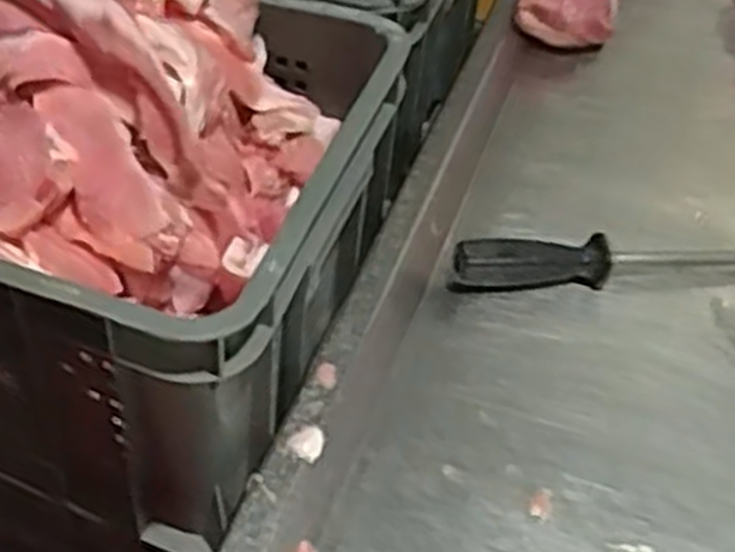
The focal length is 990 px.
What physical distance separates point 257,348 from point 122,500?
8.11 inches

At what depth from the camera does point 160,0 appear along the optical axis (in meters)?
0.702

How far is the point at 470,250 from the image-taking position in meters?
0.787

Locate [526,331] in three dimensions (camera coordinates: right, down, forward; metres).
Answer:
(0.117, 0.040, 0.784)

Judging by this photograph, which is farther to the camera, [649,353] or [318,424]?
[649,353]

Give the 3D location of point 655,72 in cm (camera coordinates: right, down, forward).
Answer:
(29.0, -21.0, 106.2)

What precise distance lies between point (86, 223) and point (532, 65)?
0.577 metres

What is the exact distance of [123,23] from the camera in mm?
616

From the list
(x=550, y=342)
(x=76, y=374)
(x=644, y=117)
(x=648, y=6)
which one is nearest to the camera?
(x=76, y=374)

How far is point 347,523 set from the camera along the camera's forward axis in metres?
0.650

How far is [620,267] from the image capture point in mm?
840

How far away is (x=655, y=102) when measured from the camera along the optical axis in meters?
1.024

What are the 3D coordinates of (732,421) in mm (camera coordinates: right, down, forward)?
(250, 100, 754)

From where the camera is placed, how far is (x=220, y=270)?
0.690 metres

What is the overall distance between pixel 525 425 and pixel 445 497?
0.087 metres

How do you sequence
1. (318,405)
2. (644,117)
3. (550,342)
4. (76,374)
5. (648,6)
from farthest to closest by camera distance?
(648,6) → (644,117) → (550,342) → (318,405) → (76,374)

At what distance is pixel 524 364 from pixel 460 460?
0.313ft

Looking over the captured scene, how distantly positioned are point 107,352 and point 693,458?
40.8 cm

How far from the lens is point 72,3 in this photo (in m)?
0.617

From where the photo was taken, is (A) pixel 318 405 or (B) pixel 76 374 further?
(A) pixel 318 405

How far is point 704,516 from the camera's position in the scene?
0.702m

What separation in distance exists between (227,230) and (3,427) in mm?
217

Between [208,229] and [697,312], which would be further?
[697,312]
